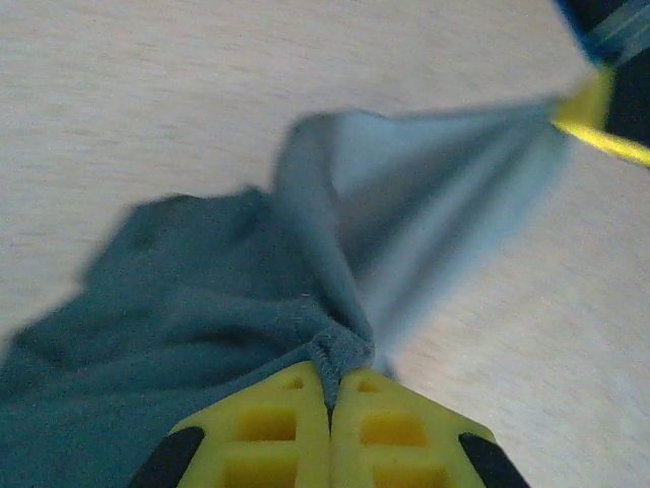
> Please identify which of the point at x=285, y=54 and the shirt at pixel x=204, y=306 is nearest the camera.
The shirt at pixel x=204, y=306, it seems.
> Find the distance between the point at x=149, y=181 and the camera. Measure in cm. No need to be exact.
Somewhere near 26 cm.
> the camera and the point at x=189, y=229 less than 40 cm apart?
Yes
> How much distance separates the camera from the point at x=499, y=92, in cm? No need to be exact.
The camera is 41 cm from the point at x=499, y=92.
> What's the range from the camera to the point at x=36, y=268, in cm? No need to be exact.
23 cm or so.
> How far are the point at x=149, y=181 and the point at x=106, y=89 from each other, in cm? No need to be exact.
About 7 cm apart.
